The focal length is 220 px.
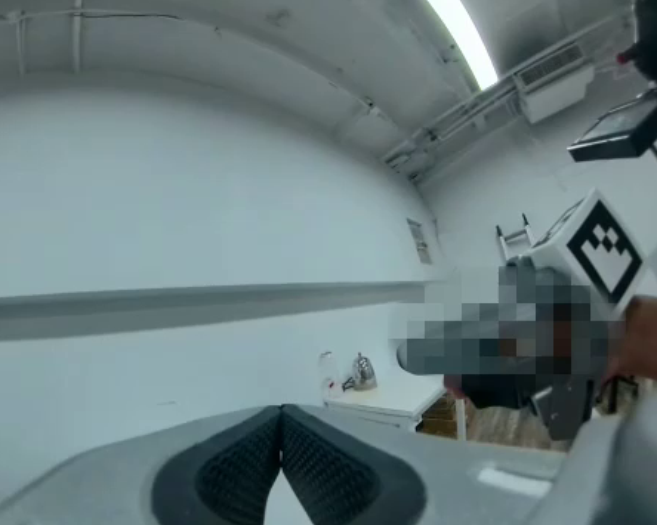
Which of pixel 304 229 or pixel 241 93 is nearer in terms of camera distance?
pixel 304 229

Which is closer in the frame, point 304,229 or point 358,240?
point 304,229

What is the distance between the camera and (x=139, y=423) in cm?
54.8

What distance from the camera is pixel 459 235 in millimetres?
3036

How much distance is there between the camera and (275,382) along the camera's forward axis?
3.415 ft

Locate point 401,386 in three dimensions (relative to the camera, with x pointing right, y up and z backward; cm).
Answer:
(46.6, -72.2, -121.2)

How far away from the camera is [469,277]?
9.546 feet

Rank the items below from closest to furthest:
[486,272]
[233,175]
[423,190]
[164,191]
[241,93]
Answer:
[164,191]
[233,175]
[241,93]
[486,272]
[423,190]

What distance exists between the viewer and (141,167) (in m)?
0.83

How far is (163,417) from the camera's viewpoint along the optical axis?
0.62 meters

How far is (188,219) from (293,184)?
786 millimetres

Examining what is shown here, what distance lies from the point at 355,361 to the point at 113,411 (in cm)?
136.0

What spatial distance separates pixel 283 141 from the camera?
1.62m

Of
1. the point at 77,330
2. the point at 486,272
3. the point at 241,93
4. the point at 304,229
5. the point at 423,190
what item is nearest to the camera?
the point at 77,330

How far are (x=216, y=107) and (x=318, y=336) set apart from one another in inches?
67.54

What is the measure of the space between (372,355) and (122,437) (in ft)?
5.30

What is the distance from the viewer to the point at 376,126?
2.27 m

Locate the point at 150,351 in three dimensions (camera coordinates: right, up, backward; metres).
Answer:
(-0.747, -0.361, -0.702)

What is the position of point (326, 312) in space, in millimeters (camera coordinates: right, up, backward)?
(-9, -330, -1456)

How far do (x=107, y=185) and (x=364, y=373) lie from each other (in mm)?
1746

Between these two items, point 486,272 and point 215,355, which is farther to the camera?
point 486,272

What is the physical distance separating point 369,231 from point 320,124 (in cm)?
119.5

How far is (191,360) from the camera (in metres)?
0.81
